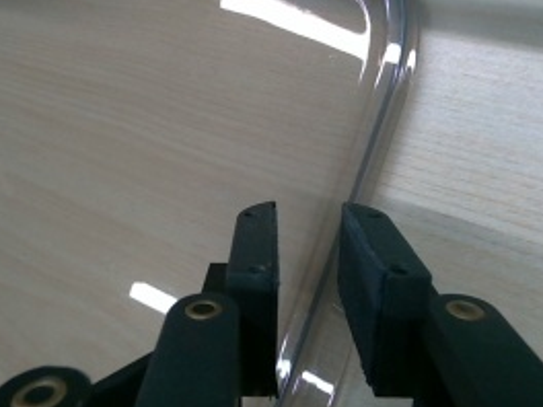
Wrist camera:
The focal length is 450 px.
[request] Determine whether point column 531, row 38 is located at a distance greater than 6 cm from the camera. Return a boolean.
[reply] True
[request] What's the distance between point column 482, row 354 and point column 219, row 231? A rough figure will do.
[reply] Approximately 9 cm.
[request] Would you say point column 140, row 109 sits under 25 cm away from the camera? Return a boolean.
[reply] True
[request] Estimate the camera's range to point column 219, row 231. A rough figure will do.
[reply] Approximately 13 cm.
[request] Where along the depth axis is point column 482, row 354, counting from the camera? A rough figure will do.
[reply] Approximately 6 cm.
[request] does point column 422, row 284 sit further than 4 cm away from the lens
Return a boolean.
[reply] True
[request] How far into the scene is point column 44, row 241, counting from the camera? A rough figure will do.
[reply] Approximately 16 cm.
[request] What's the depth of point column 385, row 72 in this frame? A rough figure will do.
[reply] Approximately 12 cm.
